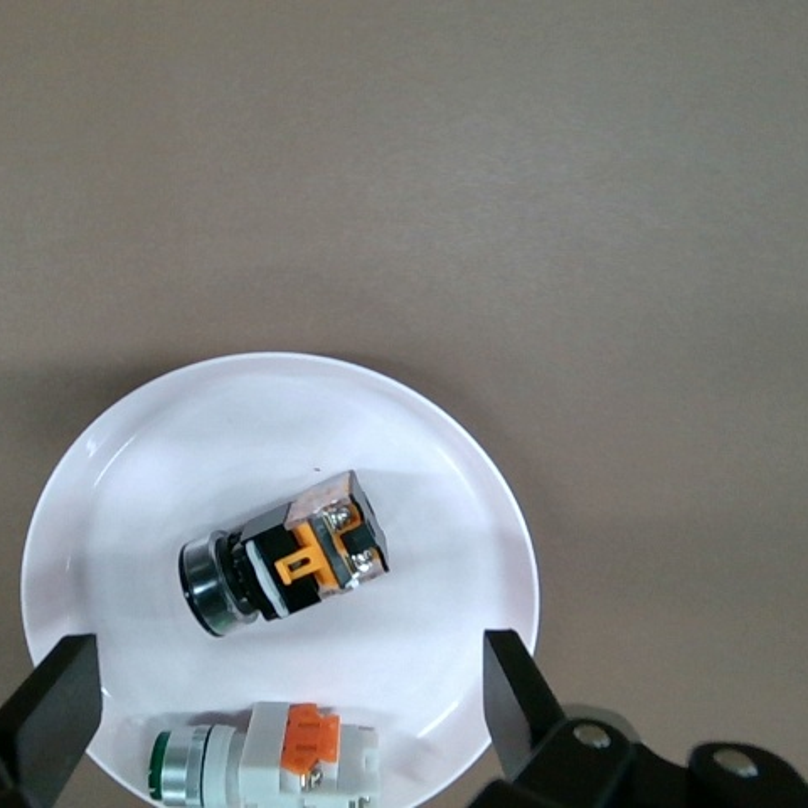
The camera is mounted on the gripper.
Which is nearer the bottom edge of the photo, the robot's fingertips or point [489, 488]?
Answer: The robot's fingertips are closer to the bottom edge than point [489, 488].
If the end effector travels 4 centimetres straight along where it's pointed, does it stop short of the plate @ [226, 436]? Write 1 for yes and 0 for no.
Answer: 1
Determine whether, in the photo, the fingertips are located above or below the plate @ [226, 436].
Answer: The fingertips appear below the plate @ [226, 436] in the photo.
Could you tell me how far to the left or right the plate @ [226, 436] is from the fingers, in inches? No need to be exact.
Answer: About 1 inch to the left, I think.
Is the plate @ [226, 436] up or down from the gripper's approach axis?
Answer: Move the gripper up.
